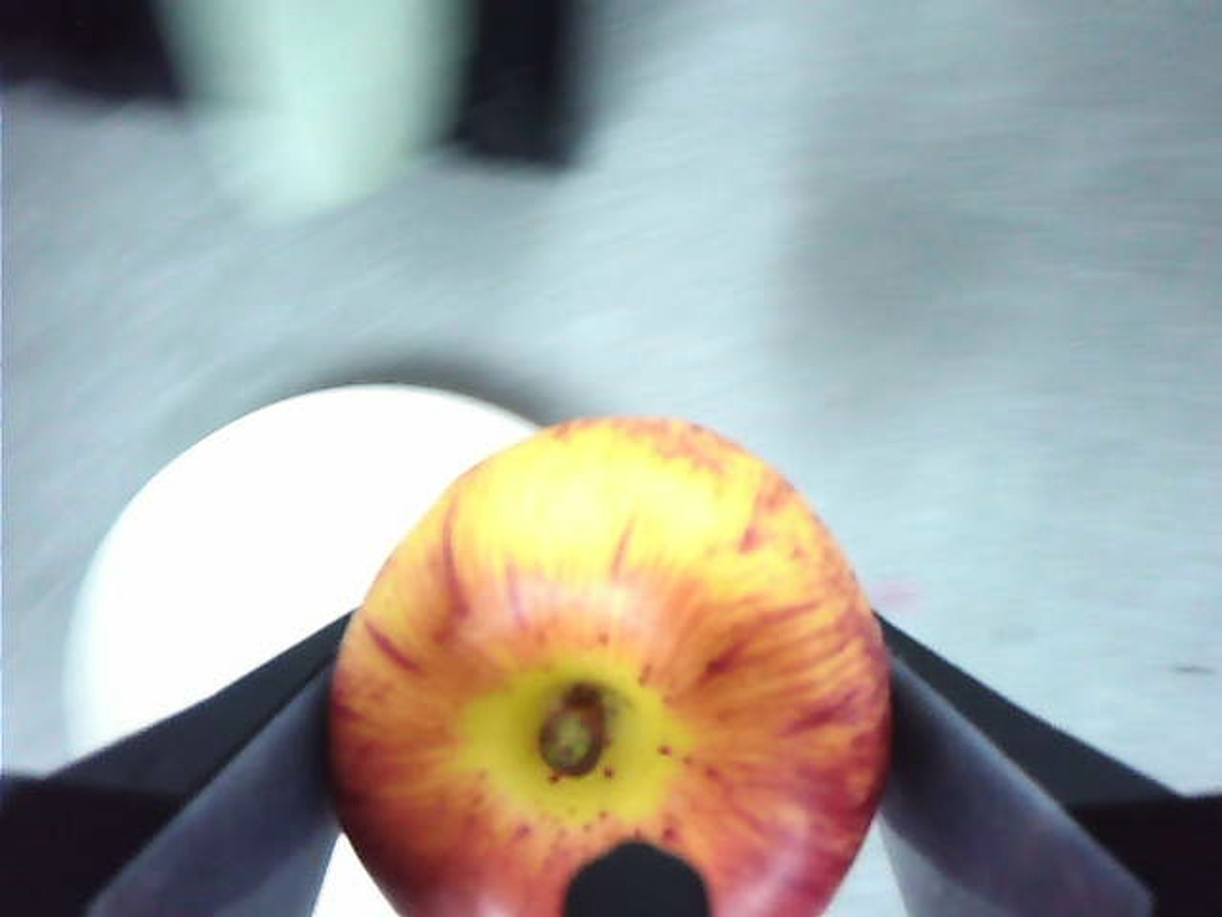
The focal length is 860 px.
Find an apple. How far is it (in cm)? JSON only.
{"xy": [617, 644], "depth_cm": 8.7}
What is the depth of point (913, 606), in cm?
27.3
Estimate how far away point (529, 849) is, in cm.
8.7
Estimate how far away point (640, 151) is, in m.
0.277
